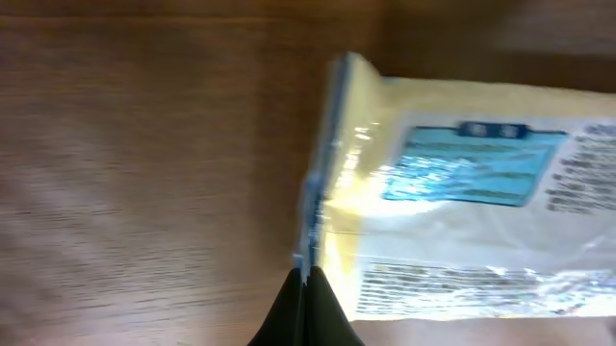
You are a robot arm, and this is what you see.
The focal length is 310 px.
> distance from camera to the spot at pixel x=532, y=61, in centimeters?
Approx. 11.7 cm.
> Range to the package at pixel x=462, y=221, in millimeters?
Approx. 124 mm.
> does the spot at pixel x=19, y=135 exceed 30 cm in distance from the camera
No.
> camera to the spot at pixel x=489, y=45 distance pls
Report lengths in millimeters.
Approx. 112 mm.
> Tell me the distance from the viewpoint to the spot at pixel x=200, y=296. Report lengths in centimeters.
Approx. 17.9 cm.
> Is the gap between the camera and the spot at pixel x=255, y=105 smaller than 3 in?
No.
